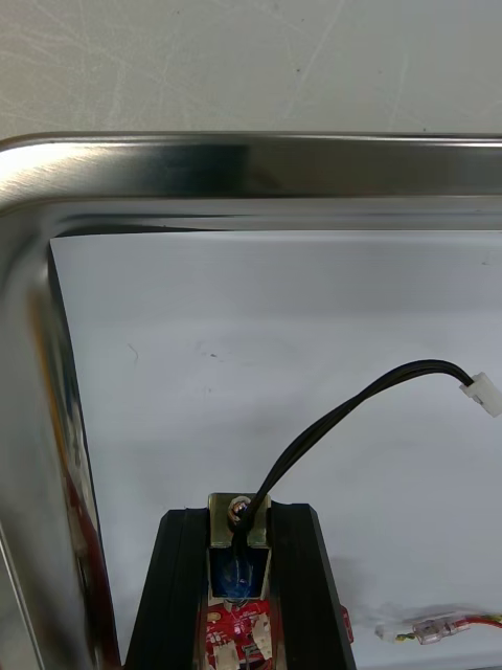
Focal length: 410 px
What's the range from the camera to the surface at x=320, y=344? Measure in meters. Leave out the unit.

0.125

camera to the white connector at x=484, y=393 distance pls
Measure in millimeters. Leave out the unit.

138

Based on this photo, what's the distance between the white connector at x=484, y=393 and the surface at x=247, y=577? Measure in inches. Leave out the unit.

3.9

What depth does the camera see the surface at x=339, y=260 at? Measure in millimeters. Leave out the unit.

116

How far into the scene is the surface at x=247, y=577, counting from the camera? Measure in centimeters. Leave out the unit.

9.6

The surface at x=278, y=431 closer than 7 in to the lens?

yes

